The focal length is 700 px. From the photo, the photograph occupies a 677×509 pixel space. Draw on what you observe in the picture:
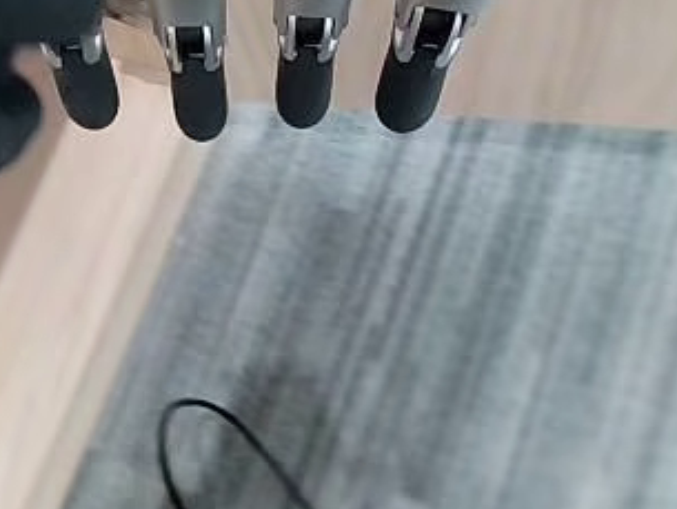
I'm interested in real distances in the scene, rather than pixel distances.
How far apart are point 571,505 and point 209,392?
0.294 metres

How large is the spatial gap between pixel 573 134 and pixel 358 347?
0.262 m

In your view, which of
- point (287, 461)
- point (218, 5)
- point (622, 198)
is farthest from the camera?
point (622, 198)

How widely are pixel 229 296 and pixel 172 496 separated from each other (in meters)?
0.187

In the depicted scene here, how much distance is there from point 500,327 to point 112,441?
0.350 metres

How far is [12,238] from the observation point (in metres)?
0.598

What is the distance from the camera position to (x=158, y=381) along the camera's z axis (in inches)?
24.44

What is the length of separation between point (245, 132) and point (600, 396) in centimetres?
38.1

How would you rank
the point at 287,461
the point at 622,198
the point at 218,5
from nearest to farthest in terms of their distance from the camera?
the point at 218,5, the point at 287,461, the point at 622,198

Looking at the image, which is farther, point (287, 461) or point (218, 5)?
point (287, 461)

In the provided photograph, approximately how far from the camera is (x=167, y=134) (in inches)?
24.80

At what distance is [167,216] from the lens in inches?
25.02

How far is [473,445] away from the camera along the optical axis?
59.9 cm

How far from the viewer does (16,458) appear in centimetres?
54.0

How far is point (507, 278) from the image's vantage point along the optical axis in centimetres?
64.1

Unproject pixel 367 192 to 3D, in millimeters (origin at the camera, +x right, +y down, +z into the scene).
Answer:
(24, -57, 670)

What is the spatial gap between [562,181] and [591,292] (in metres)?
0.099

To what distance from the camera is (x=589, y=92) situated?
1.899 ft

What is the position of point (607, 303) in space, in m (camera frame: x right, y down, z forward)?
(0.208, 0.041, 0.633)

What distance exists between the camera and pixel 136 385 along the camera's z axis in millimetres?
619

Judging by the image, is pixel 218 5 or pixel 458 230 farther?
pixel 458 230

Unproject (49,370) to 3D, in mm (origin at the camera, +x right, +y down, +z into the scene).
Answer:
(-246, 100, 563)

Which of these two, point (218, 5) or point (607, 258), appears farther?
point (607, 258)
